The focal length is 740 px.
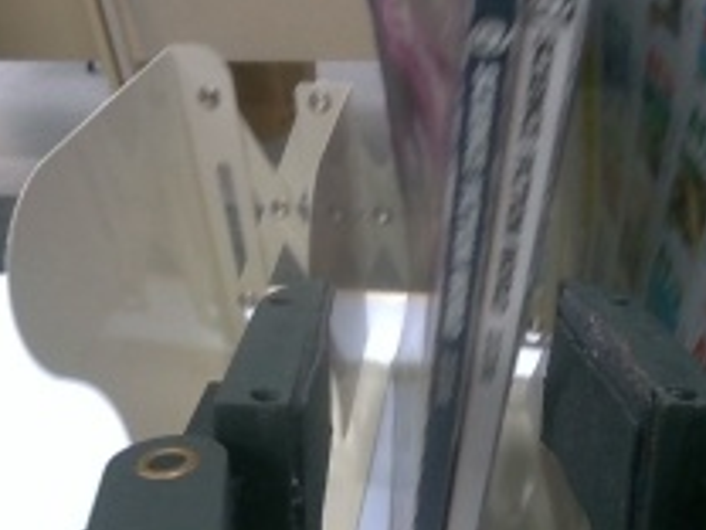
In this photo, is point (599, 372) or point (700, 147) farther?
point (700, 147)

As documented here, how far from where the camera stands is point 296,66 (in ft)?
6.59

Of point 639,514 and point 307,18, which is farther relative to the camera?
point 307,18

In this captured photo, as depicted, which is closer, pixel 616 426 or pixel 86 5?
pixel 616 426

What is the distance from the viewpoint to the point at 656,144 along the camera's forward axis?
0.18m

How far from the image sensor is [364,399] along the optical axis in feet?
1.21

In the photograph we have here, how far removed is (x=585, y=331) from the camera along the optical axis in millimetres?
89

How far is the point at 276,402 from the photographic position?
0.237 feet

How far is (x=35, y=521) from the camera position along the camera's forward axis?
0.33 m

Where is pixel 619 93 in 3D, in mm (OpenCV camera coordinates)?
(75, -48, 207)

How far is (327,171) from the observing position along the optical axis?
0.31 meters

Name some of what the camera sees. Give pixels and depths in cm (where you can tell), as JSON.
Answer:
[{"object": "thin dark-spined book", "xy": [473, 324]}, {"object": "bookend", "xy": [168, 239], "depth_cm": 31.8}]

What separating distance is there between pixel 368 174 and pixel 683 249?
0.19 m

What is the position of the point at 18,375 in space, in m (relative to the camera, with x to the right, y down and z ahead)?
(-0.182, 0.060, 0.406)

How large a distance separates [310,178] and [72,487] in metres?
0.18

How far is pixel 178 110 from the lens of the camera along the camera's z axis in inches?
12.46

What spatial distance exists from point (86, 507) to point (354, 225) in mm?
175
